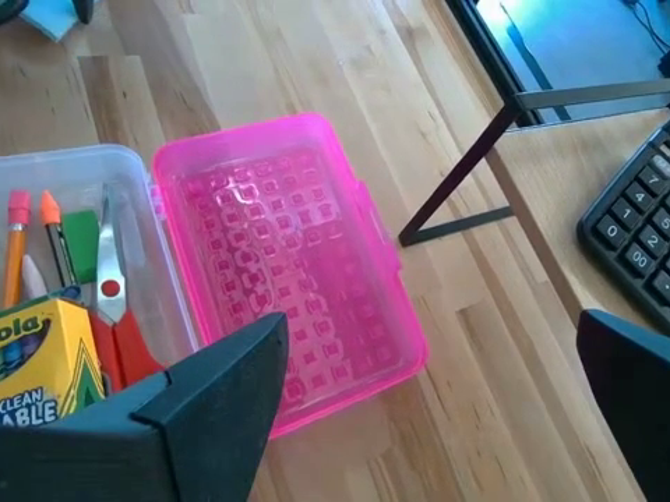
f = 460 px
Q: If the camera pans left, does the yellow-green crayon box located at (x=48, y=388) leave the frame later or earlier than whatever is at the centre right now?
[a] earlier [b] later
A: [b] later
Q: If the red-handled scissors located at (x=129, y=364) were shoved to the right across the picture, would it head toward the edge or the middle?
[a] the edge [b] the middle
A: [b] the middle
